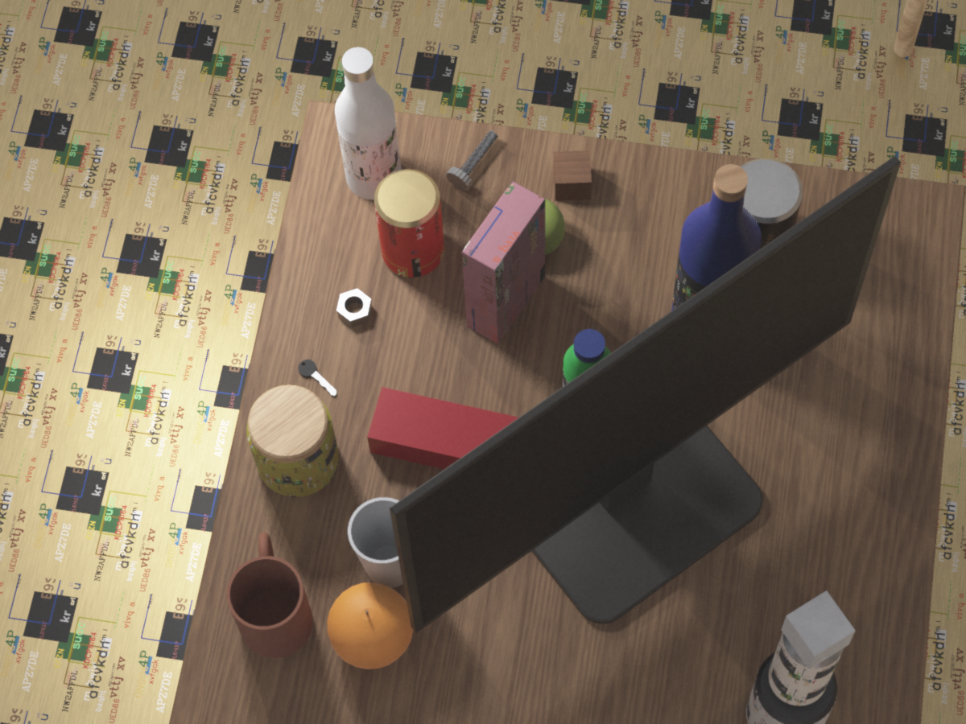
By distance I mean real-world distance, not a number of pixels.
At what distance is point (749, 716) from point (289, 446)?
50.6 centimetres

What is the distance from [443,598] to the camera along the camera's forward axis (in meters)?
1.982

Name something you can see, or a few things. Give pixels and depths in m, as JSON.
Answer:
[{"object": "cube", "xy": [818, 630], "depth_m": 1.813}, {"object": "bottle", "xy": [365, 125], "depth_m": 2.174}]

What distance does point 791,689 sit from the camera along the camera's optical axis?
1.922 metres

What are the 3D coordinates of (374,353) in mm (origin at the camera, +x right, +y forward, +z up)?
(-111, 2237, 9)

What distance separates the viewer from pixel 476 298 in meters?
2.165

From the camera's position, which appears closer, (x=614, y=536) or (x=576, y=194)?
(x=614, y=536)

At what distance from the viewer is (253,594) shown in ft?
6.956

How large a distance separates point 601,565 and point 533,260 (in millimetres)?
315

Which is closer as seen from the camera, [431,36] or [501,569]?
[501,569]

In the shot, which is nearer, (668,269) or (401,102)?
(668,269)

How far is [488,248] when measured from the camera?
6.854 feet

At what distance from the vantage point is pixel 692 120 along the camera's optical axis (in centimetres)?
316.0

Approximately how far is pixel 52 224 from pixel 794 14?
3.715ft

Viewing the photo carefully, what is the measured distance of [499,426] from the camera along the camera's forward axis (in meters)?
2.155

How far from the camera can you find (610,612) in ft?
6.919

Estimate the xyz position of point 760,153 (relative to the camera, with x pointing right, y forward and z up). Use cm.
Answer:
(40.0, 313.6, 30.2)

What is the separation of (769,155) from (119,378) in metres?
0.979
